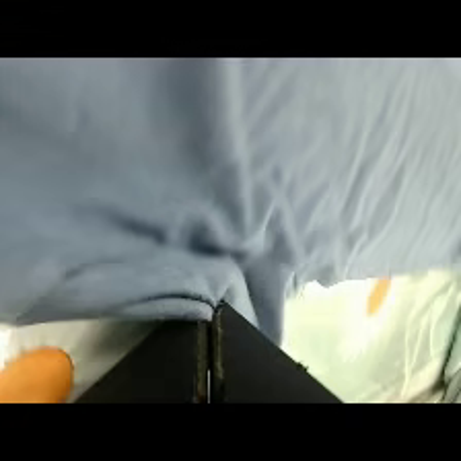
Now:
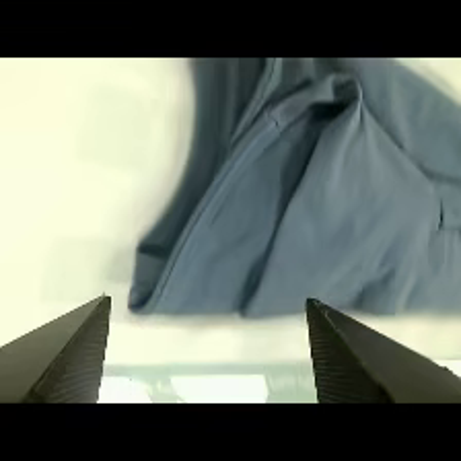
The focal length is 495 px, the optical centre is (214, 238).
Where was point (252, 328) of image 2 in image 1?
out of view
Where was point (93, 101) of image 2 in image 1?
out of view
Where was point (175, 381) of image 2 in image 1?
out of view
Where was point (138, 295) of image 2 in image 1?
out of view
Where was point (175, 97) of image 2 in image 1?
out of view
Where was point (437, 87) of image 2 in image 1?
out of view
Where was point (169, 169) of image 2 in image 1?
out of view
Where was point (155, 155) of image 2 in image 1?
out of view
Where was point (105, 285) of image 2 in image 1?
out of view
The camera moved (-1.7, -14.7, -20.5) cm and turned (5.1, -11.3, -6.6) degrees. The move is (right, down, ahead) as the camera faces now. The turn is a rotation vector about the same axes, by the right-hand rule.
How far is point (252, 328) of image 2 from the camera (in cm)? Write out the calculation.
Match in image 1: out of view, so can't triangulate
Estimated depth ≈ 37.0 cm
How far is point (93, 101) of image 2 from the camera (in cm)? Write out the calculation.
Match in image 1: out of view, so can't triangulate
Estimated depth ≈ 24.6 cm
